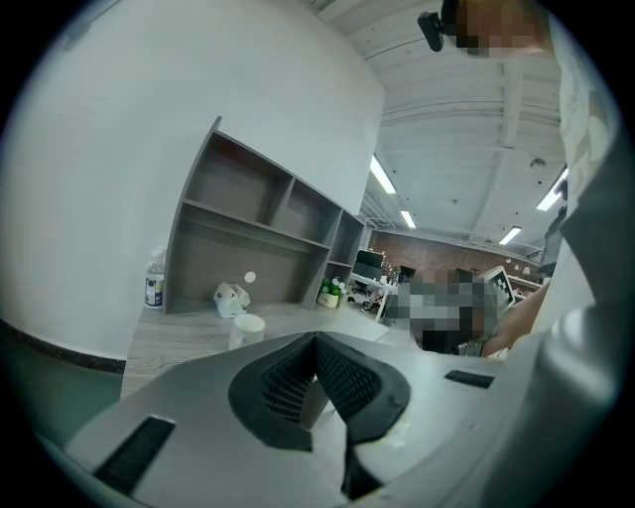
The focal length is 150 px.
Tell me if the cup at x=246, y=328 is farther away than pixel x=369, y=208. Yes or no?
No
Tell me the distance from the viewpoint to pixel x=234, y=226. I need it in inches. Digits only.
20.8
Is pixel x=431, y=267 at a shallower depth than pixel x=269, y=329? Yes or no?
No
What depth would a depth sensor at the camera report for pixel x=241, y=306? I need it in inches. Digits only.
20.1
Need to know if pixel x=229, y=248 is further from the camera than pixel x=440, y=194. Yes or no?
No
